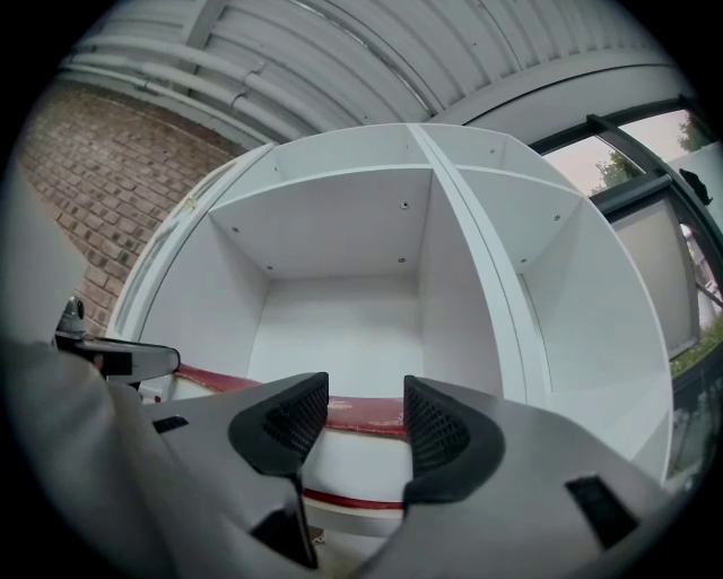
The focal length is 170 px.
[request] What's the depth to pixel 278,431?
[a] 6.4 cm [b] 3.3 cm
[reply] [a] 6.4 cm
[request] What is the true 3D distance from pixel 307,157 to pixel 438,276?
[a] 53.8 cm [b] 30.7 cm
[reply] [a] 53.8 cm
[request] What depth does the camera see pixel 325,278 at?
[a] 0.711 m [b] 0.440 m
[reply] [b] 0.440 m
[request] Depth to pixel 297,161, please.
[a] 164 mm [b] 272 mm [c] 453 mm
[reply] [c] 453 mm
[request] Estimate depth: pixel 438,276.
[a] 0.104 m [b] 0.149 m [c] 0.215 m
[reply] [c] 0.215 m
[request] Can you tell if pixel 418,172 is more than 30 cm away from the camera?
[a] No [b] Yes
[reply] [a] No
